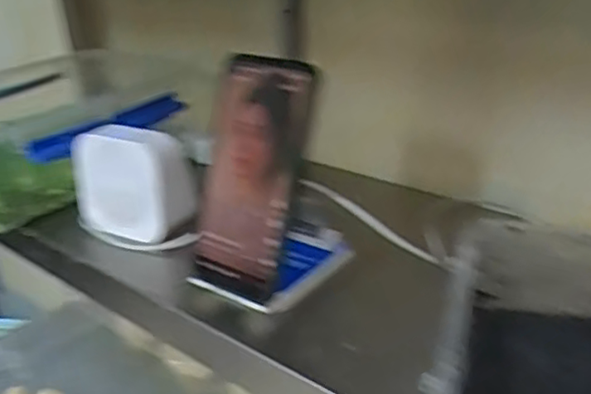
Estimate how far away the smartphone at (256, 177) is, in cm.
44.2
